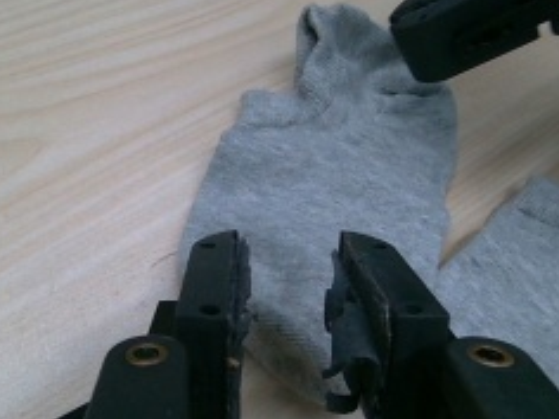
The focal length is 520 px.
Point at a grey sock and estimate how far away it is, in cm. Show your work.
Pixel: (335, 162)
Opposite edges: (229, 130), (432, 274)
Span in the image = √((432 − 229)² + (274 − 130)²) = 249 px
Actual span ≈ 8.2 cm
Distance = focal length × actual span ÷ span in the image = 520 × 8.2 ÷ 249 = 17.1 cm
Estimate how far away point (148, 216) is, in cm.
16.0
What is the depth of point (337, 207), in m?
0.168
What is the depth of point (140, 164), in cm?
17.0
